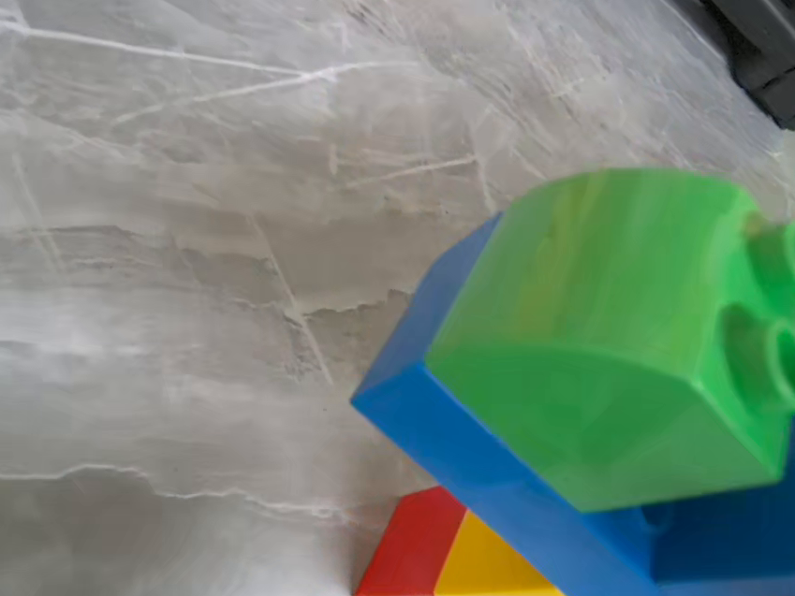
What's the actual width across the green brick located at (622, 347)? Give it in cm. 4.1 centimeters
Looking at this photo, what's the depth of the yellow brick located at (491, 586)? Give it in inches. 5.2 inches
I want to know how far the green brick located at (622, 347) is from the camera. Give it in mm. 64 millimeters
